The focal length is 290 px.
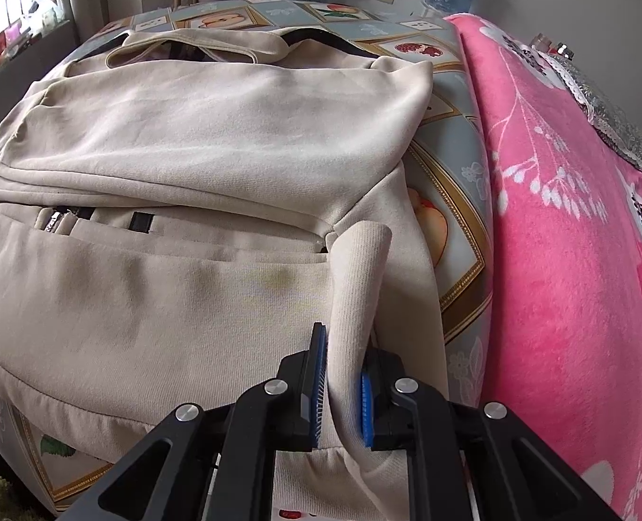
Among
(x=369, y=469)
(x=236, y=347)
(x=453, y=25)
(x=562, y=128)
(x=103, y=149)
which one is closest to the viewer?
(x=369, y=469)

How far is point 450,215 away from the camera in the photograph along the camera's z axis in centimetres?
16.0

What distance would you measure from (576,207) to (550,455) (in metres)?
0.24

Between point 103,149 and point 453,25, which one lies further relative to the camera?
point 453,25

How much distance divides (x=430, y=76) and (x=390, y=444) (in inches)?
10.39

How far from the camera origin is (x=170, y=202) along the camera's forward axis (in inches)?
5.44

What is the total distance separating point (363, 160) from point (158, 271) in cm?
12.0

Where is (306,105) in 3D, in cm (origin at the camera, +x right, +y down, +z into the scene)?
(-1.1, -10.6, 17.8)

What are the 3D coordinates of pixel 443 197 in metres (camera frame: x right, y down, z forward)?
(0.075, -0.039, 0.165)

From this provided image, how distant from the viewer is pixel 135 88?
0.625 ft

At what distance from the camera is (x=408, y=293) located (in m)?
0.12

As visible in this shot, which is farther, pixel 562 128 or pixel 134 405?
pixel 562 128

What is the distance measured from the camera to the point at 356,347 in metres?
0.09

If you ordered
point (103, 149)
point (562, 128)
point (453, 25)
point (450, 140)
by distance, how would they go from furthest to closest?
1. point (453, 25)
2. point (562, 128)
3. point (450, 140)
4. point (103, 149)

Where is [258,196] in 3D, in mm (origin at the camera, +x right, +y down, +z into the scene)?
(-31, -31, 138)

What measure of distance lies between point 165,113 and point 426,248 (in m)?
0.20

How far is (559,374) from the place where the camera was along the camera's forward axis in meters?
0.12

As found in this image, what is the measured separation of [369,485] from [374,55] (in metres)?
0.34

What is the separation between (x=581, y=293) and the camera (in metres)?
0.14

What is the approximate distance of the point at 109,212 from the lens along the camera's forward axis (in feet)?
0.47

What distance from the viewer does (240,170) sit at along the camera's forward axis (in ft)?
0.45

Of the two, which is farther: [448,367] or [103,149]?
[103,149]

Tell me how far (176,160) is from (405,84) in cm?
18.4
